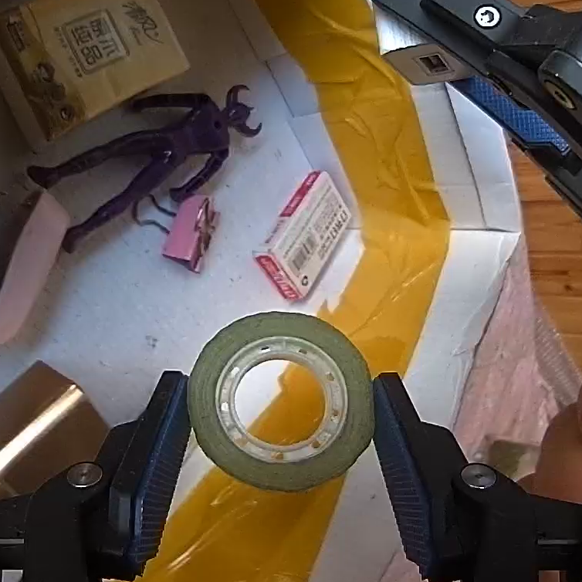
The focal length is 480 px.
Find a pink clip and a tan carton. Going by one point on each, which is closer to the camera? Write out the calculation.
Pink clip: pixel (191, 235), depth ≈ 21.5 cm
Tan carton: pixel (86, 55), depth ≈ 15.7 cm
Comparison: 15.7 < 21.5
Closer: tan carton
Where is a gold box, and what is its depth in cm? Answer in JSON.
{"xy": [28, 440], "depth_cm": 12.7}
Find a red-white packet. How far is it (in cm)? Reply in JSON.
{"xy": [306, 235], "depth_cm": 26.7}
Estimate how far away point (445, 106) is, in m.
0.215
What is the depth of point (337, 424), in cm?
11.3
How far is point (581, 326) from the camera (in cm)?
69.7
